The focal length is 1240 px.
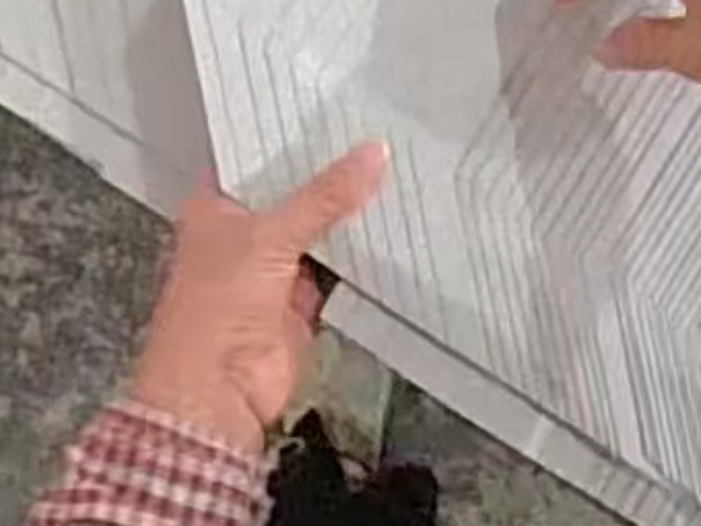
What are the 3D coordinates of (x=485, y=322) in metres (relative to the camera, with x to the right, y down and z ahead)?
(0.056, 0.024, 0.510)

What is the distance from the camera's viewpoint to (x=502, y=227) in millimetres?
508

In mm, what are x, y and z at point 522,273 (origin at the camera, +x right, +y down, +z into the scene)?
(71, 4, 510)

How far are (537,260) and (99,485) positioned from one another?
7.70 inches

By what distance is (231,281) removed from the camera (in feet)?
1.484

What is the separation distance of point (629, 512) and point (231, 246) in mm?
207

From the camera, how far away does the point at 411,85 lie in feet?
1.638

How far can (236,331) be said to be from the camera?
450 mm

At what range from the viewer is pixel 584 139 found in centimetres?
51.1

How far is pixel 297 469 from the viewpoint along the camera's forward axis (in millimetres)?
1219

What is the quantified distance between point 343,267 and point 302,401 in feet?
2.609

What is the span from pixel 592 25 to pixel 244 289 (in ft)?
0.608

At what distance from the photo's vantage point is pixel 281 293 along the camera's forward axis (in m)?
0.461

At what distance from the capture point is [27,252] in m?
1.325

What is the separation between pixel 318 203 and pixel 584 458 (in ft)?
0.526

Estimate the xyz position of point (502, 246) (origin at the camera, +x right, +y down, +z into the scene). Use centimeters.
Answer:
(6.3, -0.7, 50.9)

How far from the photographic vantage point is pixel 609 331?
0.514 m

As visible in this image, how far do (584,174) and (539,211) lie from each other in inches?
0.99
